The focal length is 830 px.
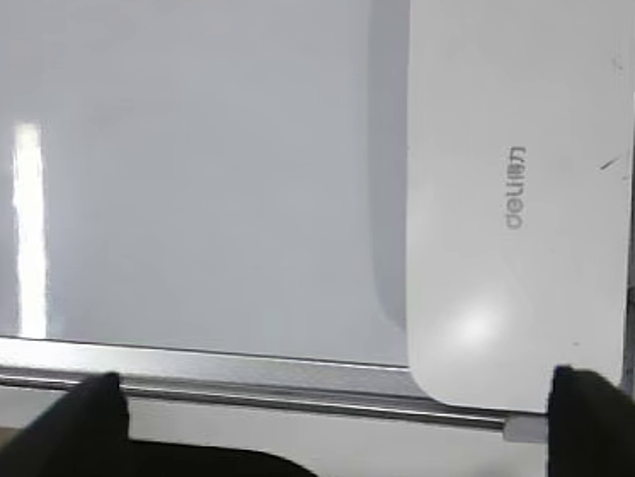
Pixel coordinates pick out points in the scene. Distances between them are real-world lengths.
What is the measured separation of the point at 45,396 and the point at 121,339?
44 millimetres

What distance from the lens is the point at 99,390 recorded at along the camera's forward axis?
0.11 metres

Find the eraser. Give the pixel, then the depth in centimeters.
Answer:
[521, 164], 23.2 centimeters

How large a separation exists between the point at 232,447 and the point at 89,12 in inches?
6.40

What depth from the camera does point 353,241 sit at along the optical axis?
279 mm

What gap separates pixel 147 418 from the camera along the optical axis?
313 millimetres

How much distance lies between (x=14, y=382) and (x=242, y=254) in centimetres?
10.4

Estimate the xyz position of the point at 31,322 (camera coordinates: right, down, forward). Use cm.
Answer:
(-10.5, 3.1, 31.1)

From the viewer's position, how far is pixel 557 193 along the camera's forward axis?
231mm

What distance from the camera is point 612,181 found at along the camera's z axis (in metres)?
0.23

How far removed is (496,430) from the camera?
0.28 metres

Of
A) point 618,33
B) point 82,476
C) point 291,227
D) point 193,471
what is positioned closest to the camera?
point 82,476

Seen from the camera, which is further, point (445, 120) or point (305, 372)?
point (305, 372)

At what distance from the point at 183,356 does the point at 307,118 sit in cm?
9.6

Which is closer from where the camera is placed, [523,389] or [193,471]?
[523,389]

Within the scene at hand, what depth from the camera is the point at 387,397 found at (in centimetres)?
28.4

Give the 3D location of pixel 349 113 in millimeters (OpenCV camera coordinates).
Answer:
(11, -41, 273)

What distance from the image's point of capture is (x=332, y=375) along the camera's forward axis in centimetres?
28.8
